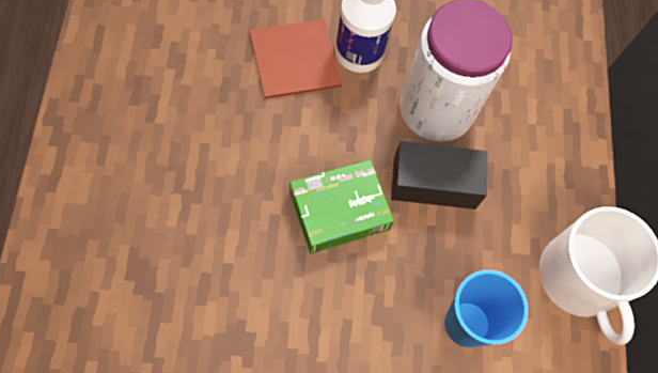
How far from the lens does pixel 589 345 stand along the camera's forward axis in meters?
0.704

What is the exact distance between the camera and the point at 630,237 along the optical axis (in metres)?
0.698

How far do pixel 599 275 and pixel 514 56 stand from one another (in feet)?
0.900

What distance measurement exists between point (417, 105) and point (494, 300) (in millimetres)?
214

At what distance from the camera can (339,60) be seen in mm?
803

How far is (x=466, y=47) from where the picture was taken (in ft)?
2.126

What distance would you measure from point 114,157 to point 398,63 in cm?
32.9

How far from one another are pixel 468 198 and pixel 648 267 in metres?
0.188

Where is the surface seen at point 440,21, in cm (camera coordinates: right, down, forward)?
(10.4, -15.3, 65.6)

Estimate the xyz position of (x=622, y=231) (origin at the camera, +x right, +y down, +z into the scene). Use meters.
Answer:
(0.298, 0.045, 0.702)

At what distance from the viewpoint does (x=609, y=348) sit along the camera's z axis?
70.5 cm

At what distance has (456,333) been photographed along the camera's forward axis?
0.657 meters

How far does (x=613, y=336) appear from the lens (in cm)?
67.2

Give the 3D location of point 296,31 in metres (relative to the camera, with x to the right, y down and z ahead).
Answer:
(-0.037, -0.176, 0.809)

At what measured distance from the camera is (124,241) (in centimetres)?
70.8

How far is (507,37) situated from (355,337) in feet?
1.057

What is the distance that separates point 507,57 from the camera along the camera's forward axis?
67.0 centimetres

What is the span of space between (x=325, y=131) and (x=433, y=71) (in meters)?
0.156
